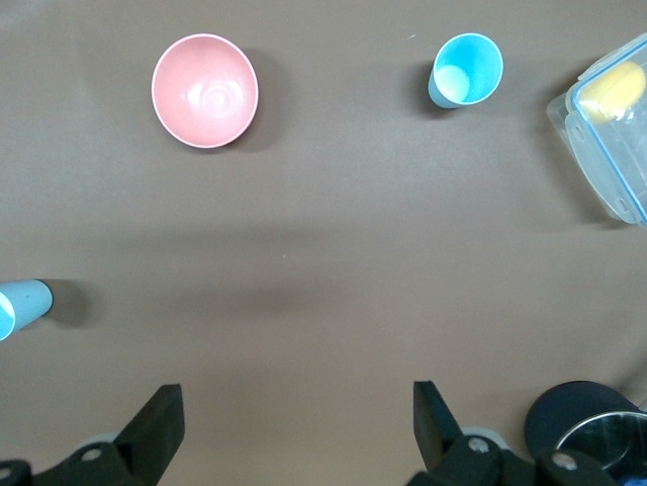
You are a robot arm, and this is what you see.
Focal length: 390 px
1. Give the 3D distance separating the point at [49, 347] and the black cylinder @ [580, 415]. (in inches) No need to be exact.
30
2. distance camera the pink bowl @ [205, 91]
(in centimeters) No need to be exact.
52
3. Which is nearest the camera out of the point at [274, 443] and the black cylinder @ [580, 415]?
black cylinder @ [580, 415]
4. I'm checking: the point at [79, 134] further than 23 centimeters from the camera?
yes
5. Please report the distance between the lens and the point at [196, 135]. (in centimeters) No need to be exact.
51
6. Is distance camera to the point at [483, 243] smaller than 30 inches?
yes
